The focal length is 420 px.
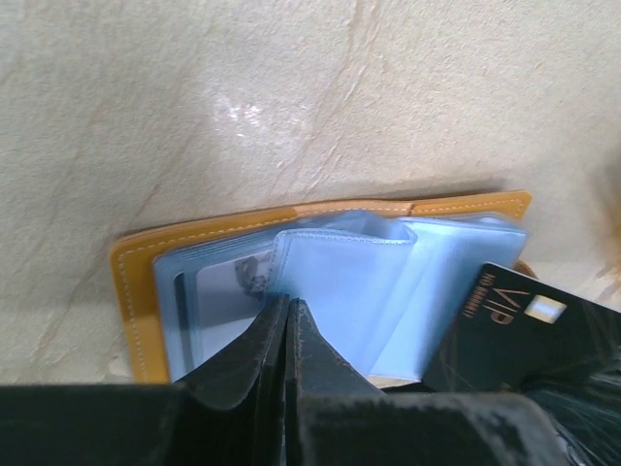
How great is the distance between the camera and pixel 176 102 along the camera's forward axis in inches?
4.04

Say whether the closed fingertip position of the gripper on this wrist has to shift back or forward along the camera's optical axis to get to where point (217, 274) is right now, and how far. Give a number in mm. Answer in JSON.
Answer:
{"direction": "back", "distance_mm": 21}

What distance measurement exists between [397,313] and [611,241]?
0.190m

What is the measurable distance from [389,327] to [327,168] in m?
0.074

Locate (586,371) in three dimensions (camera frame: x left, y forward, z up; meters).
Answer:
(-0.105, 0.157, -0.053)

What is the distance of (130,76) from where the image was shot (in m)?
0.095

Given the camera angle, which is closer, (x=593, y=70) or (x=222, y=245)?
(x=222, y=245)

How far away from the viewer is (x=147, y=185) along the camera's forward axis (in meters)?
0.113

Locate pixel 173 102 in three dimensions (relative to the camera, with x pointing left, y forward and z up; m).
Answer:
(0.034, 0.102, 0.032)

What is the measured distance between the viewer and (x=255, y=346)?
0.312 ft

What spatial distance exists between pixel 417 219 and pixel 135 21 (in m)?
0.105

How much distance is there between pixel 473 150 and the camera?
6.22 inches

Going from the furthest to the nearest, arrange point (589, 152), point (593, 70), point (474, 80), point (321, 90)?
point (589, 152) > point (593, 70) > point (474, 80) > point (321, 90)

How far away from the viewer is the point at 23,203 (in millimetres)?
102

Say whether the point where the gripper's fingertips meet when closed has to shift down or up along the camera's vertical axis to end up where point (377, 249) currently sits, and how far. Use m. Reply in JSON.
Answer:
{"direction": "up", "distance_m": 0.020}

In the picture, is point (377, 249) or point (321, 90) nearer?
point (321, 90)

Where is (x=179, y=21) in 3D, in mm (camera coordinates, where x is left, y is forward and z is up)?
(29, 92, 47)

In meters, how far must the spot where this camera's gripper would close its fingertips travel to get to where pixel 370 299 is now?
0.031

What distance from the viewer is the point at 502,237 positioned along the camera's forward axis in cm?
15.8

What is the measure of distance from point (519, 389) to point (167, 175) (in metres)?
0.160

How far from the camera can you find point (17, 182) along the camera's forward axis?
3.89 inches

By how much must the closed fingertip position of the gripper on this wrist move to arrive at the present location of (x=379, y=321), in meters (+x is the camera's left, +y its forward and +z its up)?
(-0.035, 0.017, -0.010)

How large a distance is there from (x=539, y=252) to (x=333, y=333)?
0.144 m

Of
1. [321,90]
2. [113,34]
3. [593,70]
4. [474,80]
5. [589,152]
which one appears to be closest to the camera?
[113,34]

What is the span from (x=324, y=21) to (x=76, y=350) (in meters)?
0.128

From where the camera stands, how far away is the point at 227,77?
0.104 meters

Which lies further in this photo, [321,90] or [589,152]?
[589,152]
